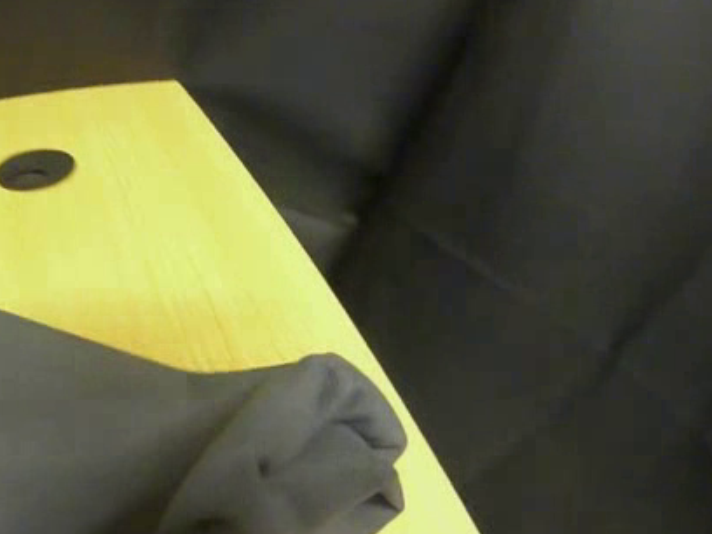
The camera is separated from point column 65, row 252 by 10.1 inches.
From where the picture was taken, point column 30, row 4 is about 12.6 inches away.
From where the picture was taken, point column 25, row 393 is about 6.8 inches away.
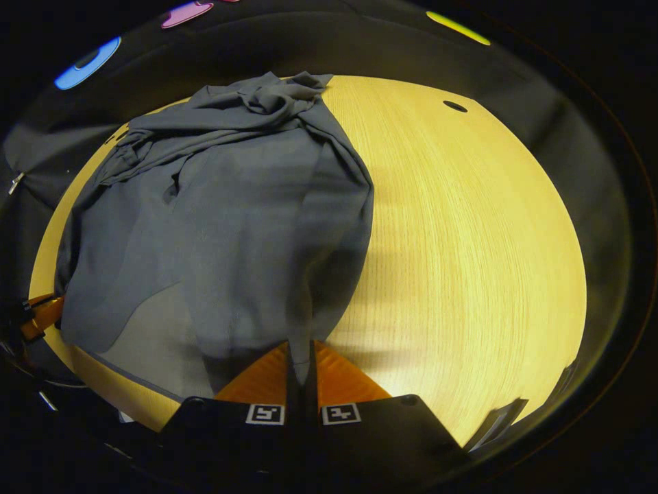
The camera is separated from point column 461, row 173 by 8.4 inches.
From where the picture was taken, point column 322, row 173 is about 7.8 inches away.
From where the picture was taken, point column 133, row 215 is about 7.0 inches away.
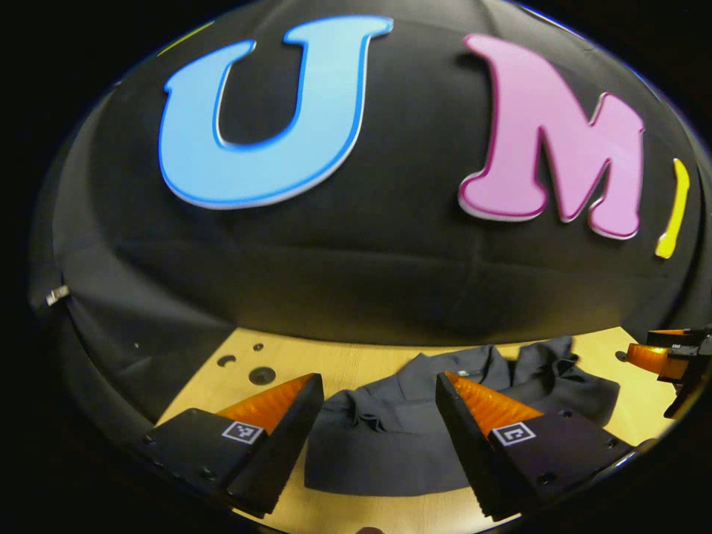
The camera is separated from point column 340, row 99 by 7.6 inches.
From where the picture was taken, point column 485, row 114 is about 6.9 inches away.
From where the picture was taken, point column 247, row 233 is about 11.8 inches away.
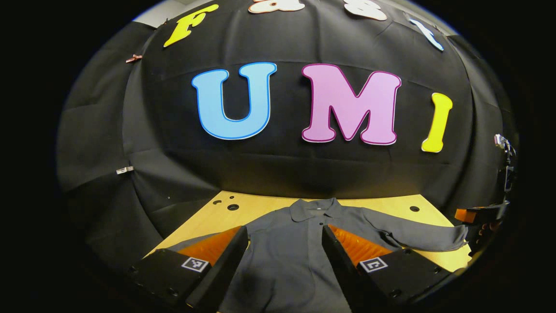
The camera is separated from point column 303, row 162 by 22.4 inches.
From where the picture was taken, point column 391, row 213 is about 18.7 inches away.
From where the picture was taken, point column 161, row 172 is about 25.6 inches away.
